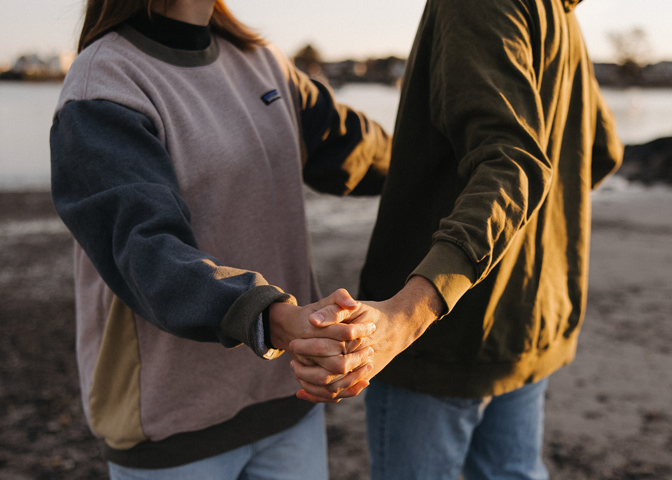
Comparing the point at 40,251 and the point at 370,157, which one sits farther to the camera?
the point at 40,251

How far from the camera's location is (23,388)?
4071 mm

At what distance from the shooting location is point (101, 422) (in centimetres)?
146

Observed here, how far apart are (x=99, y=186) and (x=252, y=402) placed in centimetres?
76

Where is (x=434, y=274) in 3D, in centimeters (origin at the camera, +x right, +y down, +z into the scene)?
(20, 7, 109)

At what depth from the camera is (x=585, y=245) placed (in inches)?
65.0

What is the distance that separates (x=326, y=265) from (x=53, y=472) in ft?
14.1

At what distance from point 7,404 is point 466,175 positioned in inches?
155

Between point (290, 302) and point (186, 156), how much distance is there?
1.76 feet

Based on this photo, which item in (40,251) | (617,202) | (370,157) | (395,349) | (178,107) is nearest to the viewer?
(395,349)

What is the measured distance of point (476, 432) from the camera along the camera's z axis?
1.75 metres

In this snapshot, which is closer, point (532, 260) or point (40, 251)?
point (532, 260)

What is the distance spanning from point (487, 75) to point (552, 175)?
1.30ft

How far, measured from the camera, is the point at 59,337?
497cm

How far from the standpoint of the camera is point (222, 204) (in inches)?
56.9

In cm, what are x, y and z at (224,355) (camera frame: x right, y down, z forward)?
(-31, 32, 153)

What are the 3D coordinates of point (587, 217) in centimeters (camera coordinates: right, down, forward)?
(76, -7, 164)

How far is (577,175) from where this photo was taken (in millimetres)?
1585

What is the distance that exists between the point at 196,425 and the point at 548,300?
1.02 meters

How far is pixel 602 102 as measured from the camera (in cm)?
177

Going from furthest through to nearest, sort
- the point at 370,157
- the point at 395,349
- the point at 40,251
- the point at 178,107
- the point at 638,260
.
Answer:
the point at 40,251
the point at 638,260
the point at 370,157
the point at 178,107
the point at 395,349

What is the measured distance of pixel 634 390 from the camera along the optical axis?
3.76 m

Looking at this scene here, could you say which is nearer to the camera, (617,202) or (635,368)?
(635,368)
